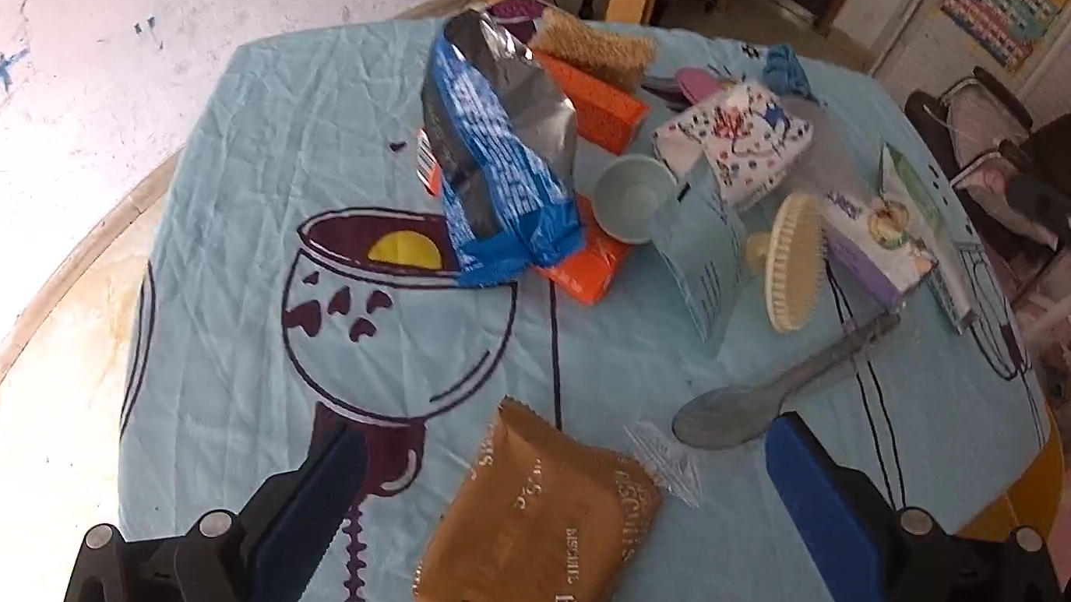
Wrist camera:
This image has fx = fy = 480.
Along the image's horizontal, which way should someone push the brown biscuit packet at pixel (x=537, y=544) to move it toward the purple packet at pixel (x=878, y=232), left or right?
right

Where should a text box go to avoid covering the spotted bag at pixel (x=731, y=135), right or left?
left

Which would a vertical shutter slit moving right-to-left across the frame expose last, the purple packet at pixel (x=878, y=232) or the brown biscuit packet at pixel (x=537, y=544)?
the brown biscuit packet

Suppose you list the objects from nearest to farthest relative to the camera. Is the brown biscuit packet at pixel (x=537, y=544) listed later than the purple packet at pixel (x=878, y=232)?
no

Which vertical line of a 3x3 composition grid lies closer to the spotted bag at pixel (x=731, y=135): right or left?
right

